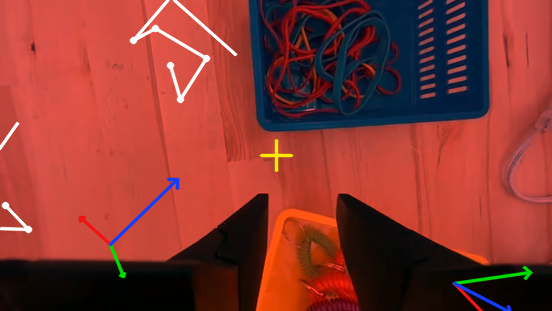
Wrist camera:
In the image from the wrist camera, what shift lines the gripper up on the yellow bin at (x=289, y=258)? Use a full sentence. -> The in-plane displacement between the gripper axis and the yellow bin at (x=289, y=258) amounts to 1 millimeter to the left and 101 millimeters down.
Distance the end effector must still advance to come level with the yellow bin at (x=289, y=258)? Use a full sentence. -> The approach depth from the fingertips to the yellow bin at (x=289, y=258) is about 87 millimeters.
